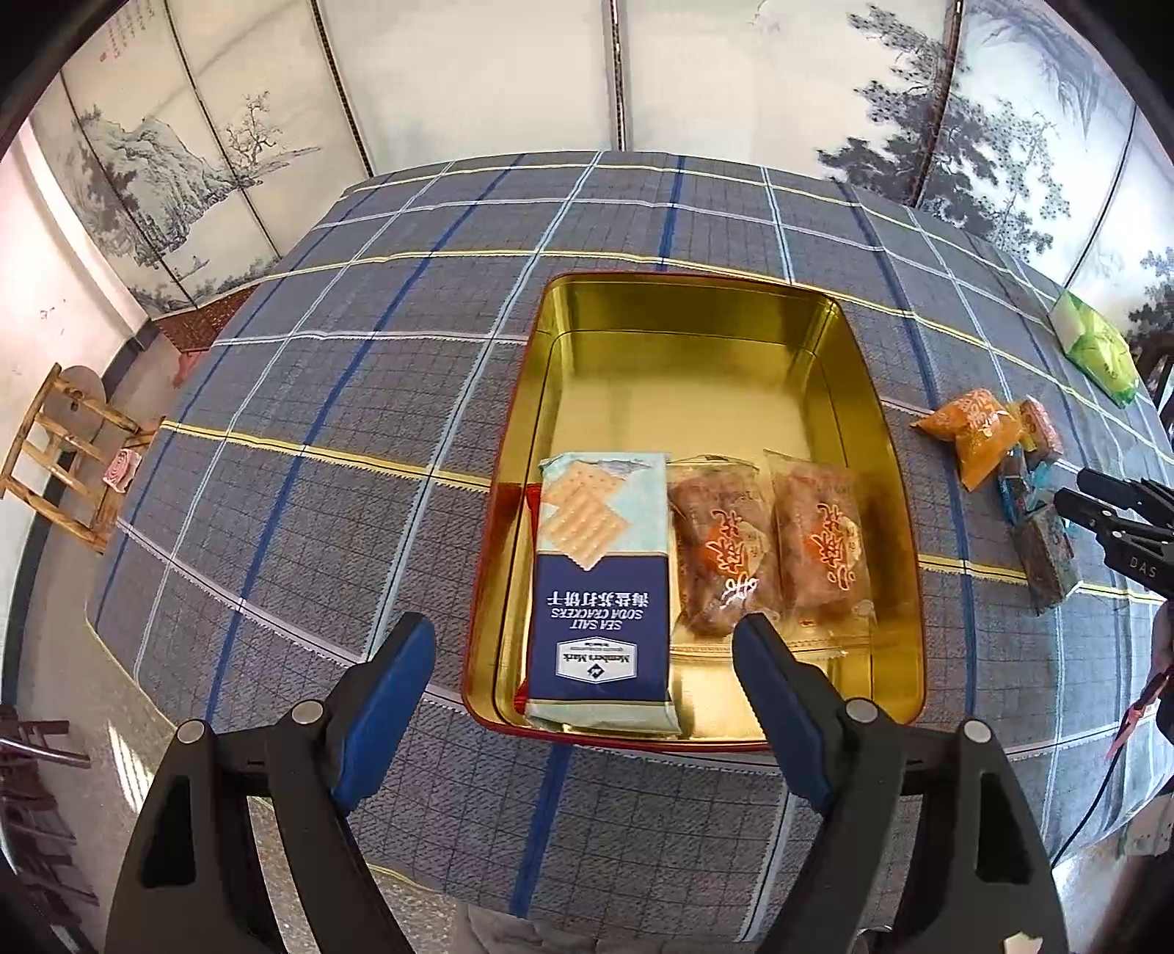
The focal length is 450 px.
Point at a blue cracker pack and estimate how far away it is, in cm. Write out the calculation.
Location: (601, 555)
Edge pixels: (533, 591), (668, 594)
Size in the image = √((668 − 533)² + (594 − 591)²) = 135 px
Physical size ≈ 5.3 cm
Distance from the camera = focal length × physical size ÷ size in the image = 450 × 5.3 ÷ 135 = 17.7 cm
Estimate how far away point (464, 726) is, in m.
0.179
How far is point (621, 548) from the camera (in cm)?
18.2
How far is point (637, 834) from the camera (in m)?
0.153
